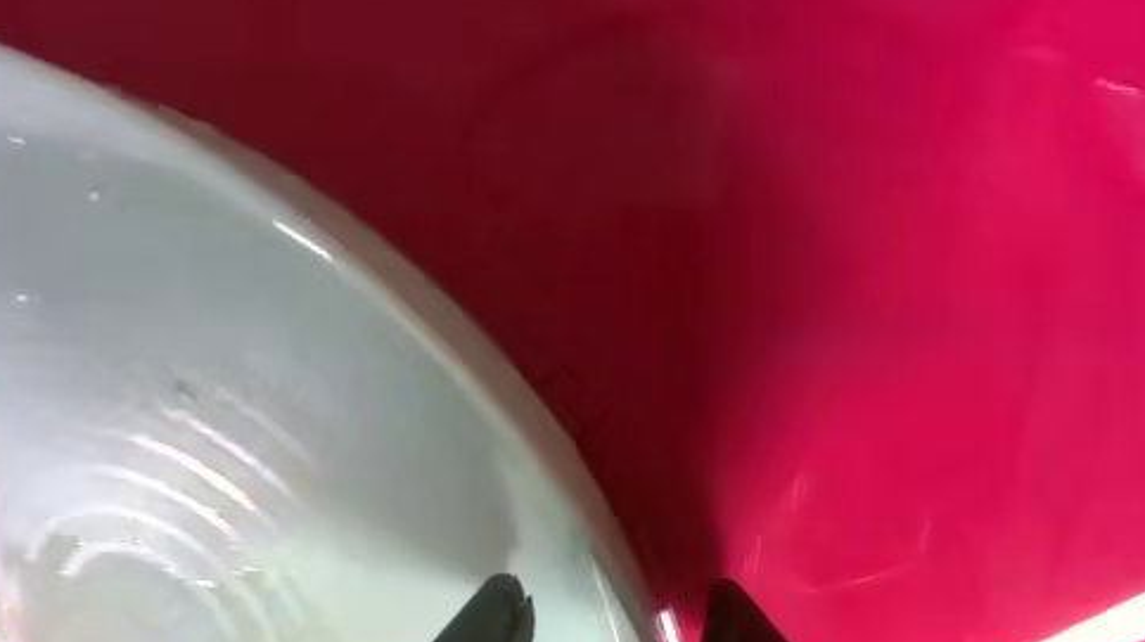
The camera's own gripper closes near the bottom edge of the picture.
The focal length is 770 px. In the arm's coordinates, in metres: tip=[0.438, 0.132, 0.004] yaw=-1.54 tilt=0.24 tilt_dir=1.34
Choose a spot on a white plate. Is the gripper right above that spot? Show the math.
White plate: at (269, 458)
Going straight down, the gripper lands at: (640, 516)
Error right in the picture ~ -0.063 m
Error up in the picture ~ 0.002 m
Picture right, in the arm's axes = (cos(yaw), sin(yaw)) = (cos(-1.54), sin(-1.54)) = (0.031, -1.000)
Picture up, in the arm's axes = (-sin(yaw), cos(yaw)) = (1.000, 0.031)
Move = error right * picture right + error up * picture up = -0.063 * (0.031, -1.000) + 0.002 * (1.000, 0.031) = (0.000, 0.063) m
New position = tip + move = (0.438, 0.132) + (0.000, 0.063) = (0.438, 0.195) m
Distance to move = sqrt(0.000**2 + 0.063**2) = 0.063 m
Lined up (within 0.02 m)? 0.063 >= 0.02, so no
